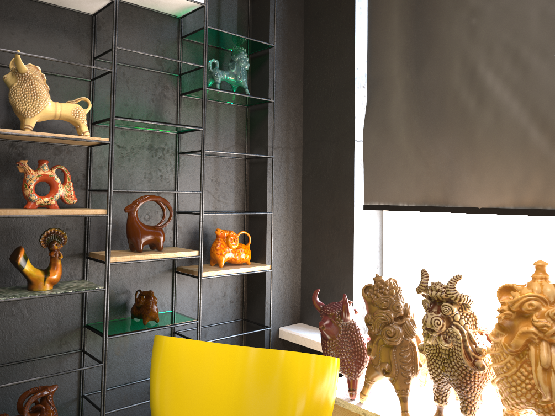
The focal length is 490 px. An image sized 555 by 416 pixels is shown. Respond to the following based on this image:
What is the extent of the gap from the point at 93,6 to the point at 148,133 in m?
0.70

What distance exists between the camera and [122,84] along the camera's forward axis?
255cm

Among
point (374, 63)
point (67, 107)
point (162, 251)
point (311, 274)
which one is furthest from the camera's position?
point (311, 274)

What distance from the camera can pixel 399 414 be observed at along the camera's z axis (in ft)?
6.42

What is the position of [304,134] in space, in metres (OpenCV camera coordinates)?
(0.17, -0.48, 3.17)

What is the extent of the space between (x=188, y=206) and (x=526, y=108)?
181cm

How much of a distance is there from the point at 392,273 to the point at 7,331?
209 centimetres

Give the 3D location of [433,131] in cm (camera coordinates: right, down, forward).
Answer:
(79, -39, 245)

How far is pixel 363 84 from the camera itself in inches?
114

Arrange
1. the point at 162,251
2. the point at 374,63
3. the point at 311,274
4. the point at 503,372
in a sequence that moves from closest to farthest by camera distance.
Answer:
1. the point at 503,372
2. the point at 162,251
3. the point at 374,63
4. the point at 311,274

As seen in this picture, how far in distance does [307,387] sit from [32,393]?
137 centimetres

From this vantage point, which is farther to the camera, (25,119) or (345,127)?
(345,127)

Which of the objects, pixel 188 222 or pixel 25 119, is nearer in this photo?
pixel 25 119

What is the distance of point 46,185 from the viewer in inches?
91.4

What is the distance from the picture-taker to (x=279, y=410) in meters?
1.50

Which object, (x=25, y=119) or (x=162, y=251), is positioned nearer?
(x=25, y=119)

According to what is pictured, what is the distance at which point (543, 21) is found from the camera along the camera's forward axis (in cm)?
206

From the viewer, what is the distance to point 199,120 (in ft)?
9.41

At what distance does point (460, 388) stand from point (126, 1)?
2381mm

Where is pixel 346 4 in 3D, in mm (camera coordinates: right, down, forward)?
(419, -1237, 2884)

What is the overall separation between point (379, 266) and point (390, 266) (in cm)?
7

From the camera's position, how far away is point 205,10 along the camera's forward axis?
2553 millimetres

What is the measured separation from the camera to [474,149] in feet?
7.44
